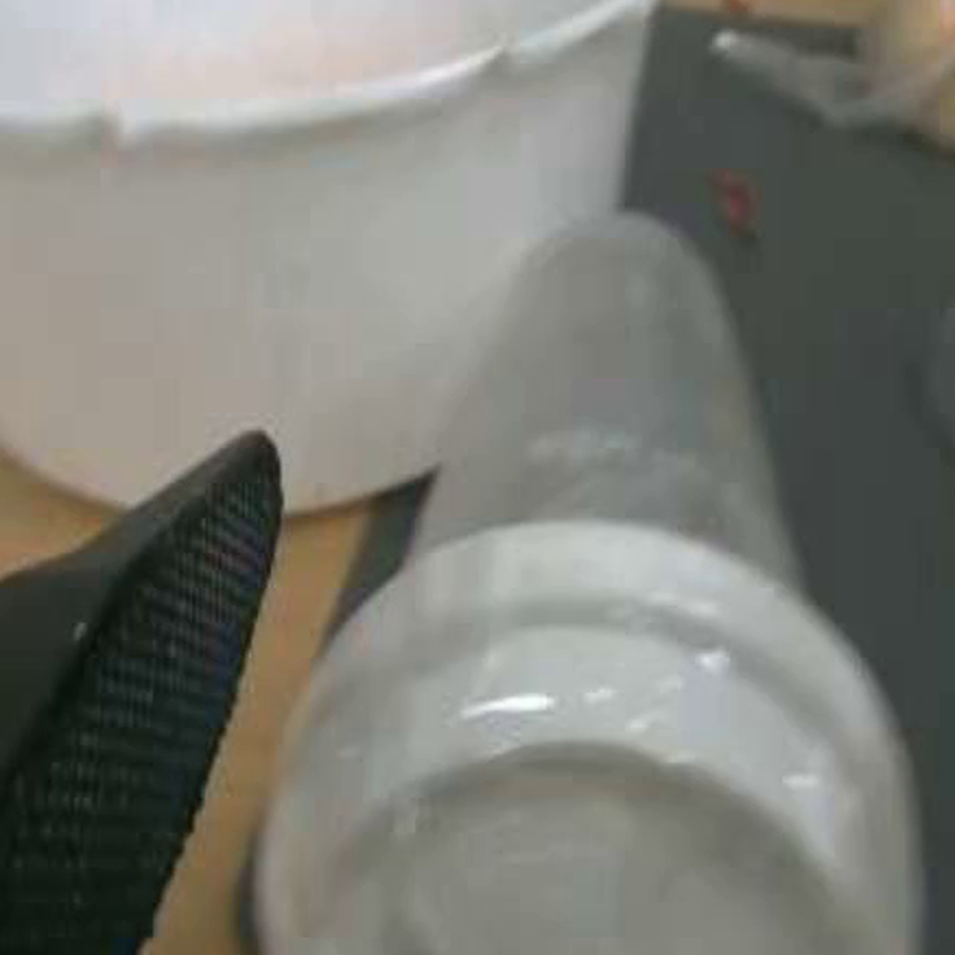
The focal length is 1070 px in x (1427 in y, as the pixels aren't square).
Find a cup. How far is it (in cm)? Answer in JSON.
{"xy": [604, 678], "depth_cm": 11.9}
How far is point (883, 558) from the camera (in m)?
0.263
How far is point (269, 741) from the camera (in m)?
0.221
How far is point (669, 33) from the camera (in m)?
0.487
